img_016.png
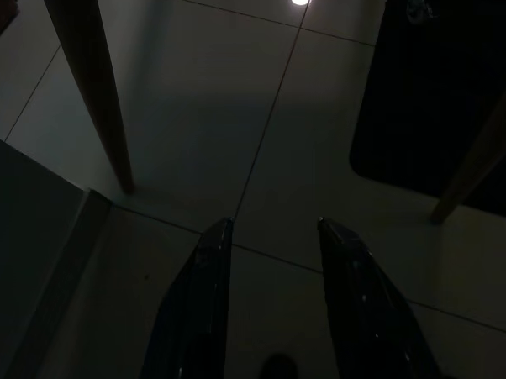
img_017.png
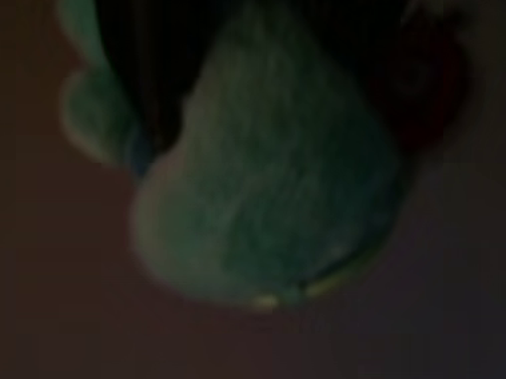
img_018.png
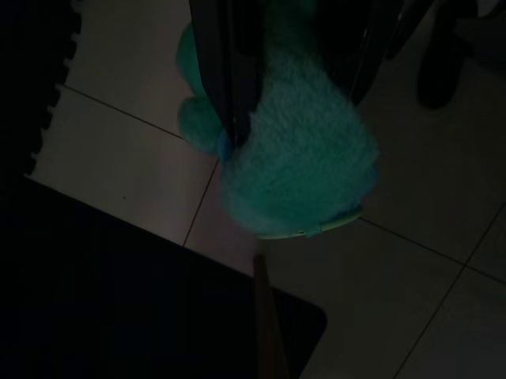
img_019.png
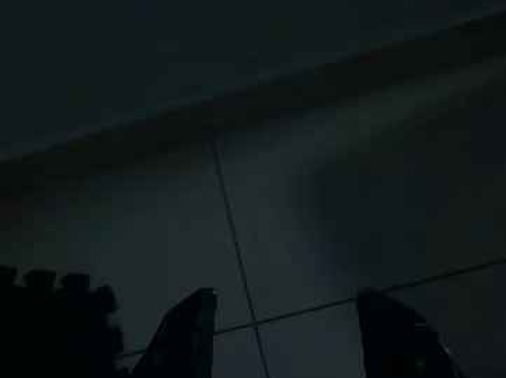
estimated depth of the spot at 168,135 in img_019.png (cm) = 78
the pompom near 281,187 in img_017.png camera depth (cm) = 7
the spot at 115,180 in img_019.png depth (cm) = 80
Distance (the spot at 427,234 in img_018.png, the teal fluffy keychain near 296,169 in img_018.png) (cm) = 73
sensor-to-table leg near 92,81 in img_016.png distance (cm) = 41
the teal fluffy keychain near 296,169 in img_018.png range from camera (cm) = 8
